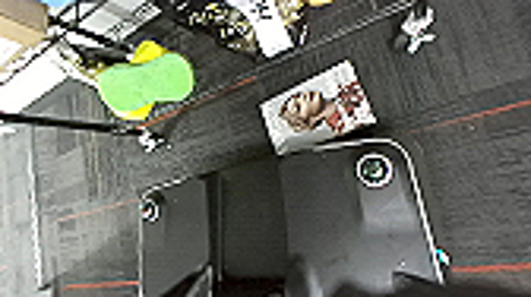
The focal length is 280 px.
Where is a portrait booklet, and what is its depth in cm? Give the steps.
Location: (320, 109)
Edge pixels: (271, 132), (363, 90)
Size in the image = √((363 - 271)² + (132 - 90)²) = 101 px
Actual size ≈ 26.9 cm
Distance = focal length × actual size / size in the image = 280 × 26.9 / 101 = 74.6 cm
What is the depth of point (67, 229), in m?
1.37
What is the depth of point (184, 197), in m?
0.66
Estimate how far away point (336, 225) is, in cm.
47.0
